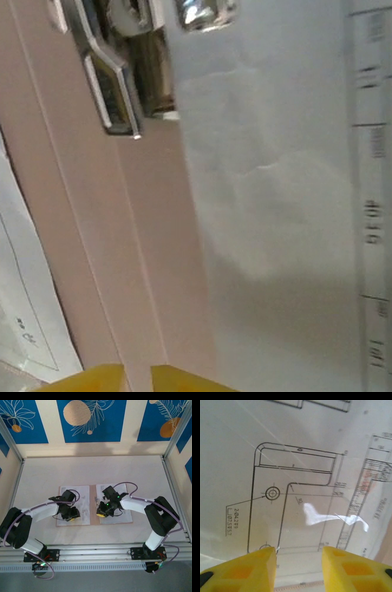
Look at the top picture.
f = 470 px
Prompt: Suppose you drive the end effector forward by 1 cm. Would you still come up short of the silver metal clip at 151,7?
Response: yep

